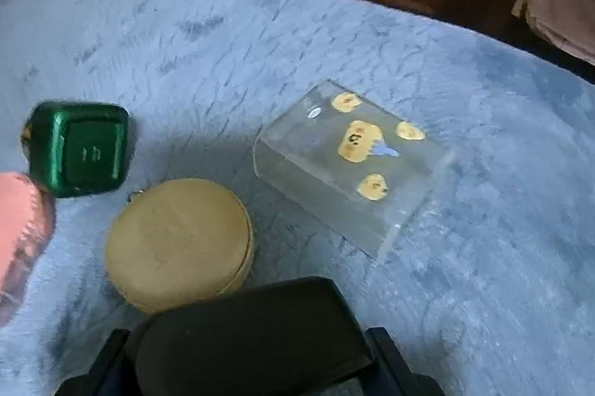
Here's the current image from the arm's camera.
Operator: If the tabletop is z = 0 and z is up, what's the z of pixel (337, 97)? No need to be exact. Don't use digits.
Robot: Three centimetres
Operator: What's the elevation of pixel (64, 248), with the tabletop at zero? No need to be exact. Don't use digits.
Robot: Zero centimetres
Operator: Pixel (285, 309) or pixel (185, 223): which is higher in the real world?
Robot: Pixel (285, 309)
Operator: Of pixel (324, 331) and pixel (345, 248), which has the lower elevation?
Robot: Pixel (345, 248)
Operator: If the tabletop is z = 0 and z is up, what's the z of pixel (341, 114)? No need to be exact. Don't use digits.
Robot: Three centimetres
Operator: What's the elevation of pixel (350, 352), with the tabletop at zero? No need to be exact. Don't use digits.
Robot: Four centimetres
